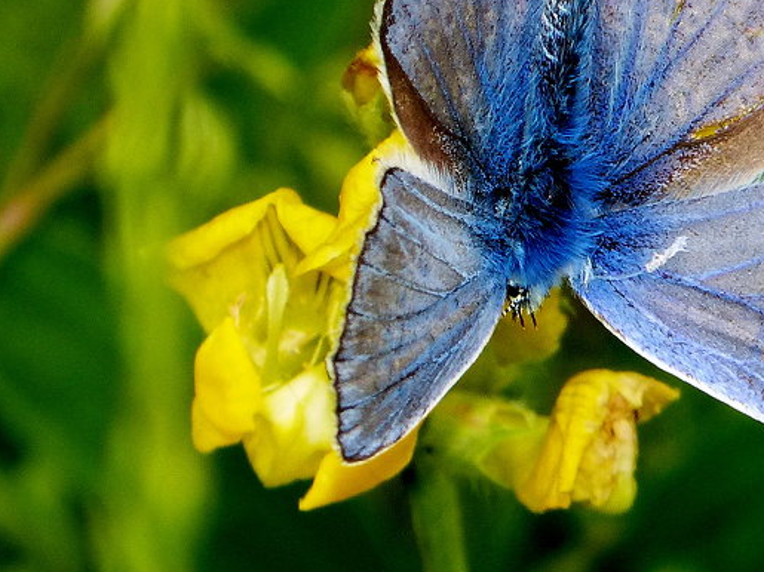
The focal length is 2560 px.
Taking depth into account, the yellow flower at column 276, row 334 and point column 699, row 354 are two centimetres apart.
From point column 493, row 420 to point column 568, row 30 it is two centimetres.
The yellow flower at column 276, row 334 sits eleven centimetres from the camera.
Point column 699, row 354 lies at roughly ten centimetres from the camera.
